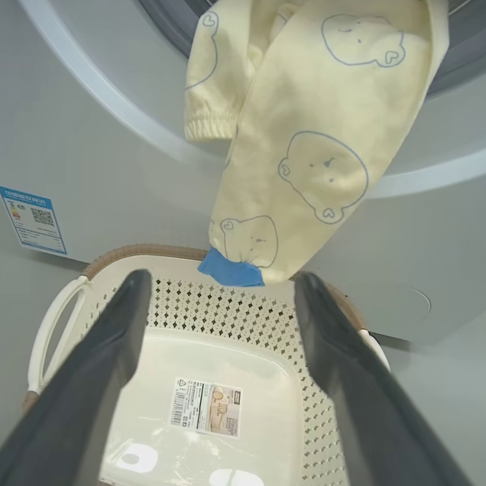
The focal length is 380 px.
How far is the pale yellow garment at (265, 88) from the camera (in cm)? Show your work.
Real size ≈ 16.3 cm
Edges: (192, 47), (391, 160)
Size in the image = sqrt((391 - 192)^2 + (160 - 47)^2) = 229 px
Distance from the camera = focal length * real size / size in the image = 380 * 16.3 / 229 = 27.0 cm
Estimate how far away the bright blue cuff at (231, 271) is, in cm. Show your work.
Real size ≈ 6.4 cm
Edges: (203, 260), (262, 285)
Size in the image = sqrt((262 - 203)^2 + (285 - 260)^2) = 64 px
Distance from the camera = focal length * real size / size in the image = 380 * 6.4 / 64 = 38.0 cm
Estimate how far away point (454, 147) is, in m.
0.30
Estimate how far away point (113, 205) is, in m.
0.41
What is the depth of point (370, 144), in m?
0.26
